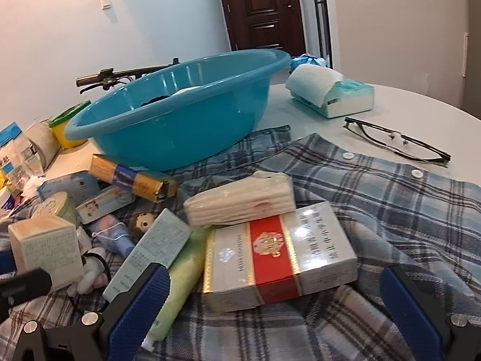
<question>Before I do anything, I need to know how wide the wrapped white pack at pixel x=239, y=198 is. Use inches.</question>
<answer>1.1 in</answer>
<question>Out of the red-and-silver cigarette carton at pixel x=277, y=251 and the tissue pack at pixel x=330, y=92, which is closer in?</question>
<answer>The red-and-silver cigarette carton</answer>
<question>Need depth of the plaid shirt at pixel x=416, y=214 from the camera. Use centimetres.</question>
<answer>18.5 cm</answer>
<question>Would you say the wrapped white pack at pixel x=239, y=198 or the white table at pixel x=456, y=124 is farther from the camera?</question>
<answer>The white table</answer>
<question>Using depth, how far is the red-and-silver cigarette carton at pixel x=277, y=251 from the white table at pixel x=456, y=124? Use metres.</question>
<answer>0.350 m</answer>
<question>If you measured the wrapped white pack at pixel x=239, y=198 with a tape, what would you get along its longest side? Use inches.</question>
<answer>3.0 in</answer>
